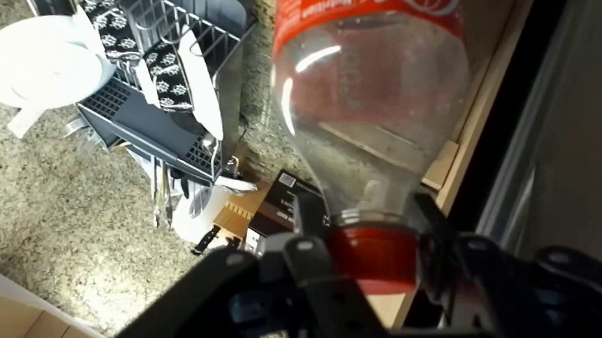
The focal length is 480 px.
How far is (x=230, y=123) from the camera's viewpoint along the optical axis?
945 mm

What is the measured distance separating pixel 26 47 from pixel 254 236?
0.633 m

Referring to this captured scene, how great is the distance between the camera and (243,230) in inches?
49.92

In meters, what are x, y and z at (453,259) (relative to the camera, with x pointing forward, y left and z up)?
(0.129, -0.041, -0.024)

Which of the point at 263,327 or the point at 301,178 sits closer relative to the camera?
the point at 263,327

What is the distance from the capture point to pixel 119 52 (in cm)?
79.1

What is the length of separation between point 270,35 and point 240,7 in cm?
7.9

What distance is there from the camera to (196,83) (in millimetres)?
762

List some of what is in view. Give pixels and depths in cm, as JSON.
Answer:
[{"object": "coca-cola bottle", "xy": [367, 41], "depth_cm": 15.0}]

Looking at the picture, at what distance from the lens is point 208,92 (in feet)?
2.487

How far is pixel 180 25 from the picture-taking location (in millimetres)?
784

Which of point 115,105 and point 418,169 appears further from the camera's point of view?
point 115,105

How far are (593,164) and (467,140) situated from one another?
26.4cm

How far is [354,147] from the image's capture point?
15.3 centimetres

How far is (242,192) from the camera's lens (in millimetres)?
1289

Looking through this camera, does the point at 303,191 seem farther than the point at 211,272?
Yes

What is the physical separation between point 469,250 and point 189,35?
2.338ft

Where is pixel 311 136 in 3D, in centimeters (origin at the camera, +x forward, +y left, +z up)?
(15.8, -0.3, 1.1)
